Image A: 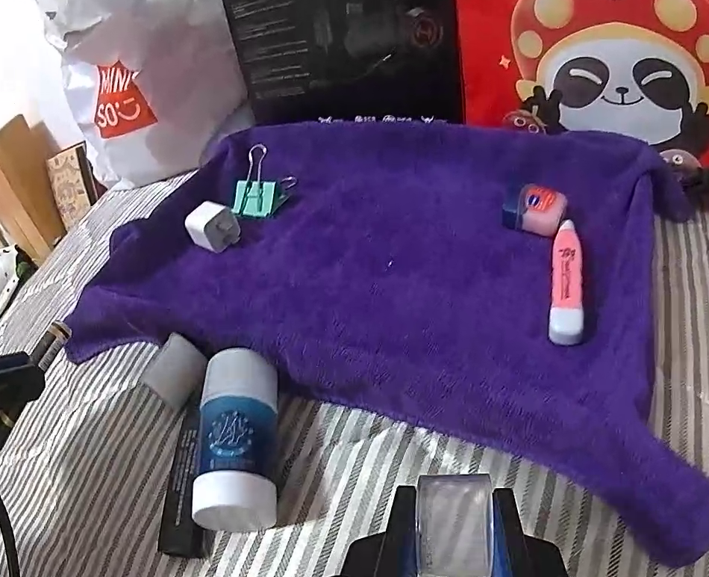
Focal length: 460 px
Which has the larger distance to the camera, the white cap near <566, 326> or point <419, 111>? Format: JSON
{"value": "point <419, 111>"}
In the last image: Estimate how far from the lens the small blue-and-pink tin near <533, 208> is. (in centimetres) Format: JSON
{"value_cm": 24.9}
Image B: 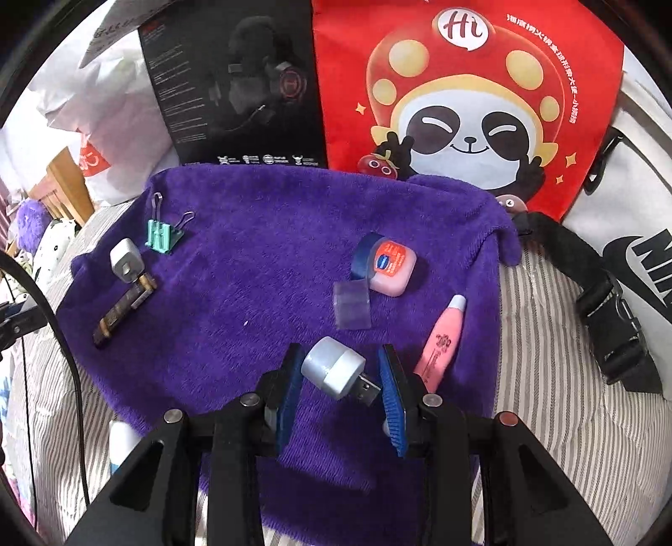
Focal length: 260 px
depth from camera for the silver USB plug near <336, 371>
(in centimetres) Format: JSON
{"value_cm": 10.4}
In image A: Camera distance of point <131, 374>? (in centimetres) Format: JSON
{"value_cm": 26.8}
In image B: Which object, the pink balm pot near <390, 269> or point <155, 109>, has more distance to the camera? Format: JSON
{"value": "point <155, 109>"}
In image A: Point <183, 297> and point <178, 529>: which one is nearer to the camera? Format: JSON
{"value": "point <178, 529>"}
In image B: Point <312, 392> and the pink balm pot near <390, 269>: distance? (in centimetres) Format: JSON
{"value_cm": 8.1}
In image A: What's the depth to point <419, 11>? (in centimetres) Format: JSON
{"value_cm": 30.5}
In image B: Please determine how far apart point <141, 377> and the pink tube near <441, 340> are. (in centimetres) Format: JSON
{"value_cm": 19.6}
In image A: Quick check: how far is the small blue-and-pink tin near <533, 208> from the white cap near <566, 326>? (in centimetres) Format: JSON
{"value_cm": 8.7}
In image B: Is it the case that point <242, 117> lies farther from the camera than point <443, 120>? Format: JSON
{"value": true}
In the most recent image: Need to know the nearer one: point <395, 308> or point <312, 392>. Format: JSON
{"value": "point <312, 392>"}
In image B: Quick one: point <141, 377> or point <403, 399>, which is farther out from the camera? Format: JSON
{"value": "point <141, 377>"}
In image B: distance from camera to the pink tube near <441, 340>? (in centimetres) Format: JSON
{"value_cm": 12.7}
